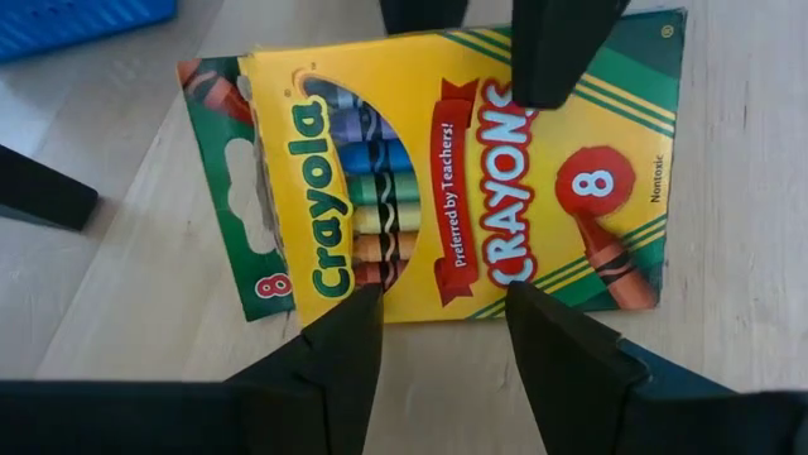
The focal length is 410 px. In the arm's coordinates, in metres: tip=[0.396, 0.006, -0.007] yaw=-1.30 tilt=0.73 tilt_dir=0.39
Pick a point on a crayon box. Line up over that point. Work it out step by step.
Crayon box: at (456, 177)
Where the gripper would land: (445, 303)
Error right in the image ≈ 0.004 m
Error up in the image ≈ 0.021 m
Image right, in the arm's axes = (cos(yaw), sin(yaw)) = (cos(-1.30), sin(-1.30)) = (0.267, -0.964)
Image up, in the arm's axes = (-sin(yaw), cos(yaw)) = (0.964, 0.267)
Move = error right · image right + error up · image up = 0.004 · (0.267, -0.964) + 0.021 · (0.964, 0.267) = (0.021, 0.002) m
Target = tip + move = (0.396, 0.006) + (0.021, 0.002) = (0.417, 0.008) m
Distance to move = √(0.021² + 0.002²) = 0.021 m
Already lined up (within 0.02 m)? 0.021 ≥ 0.02, so no
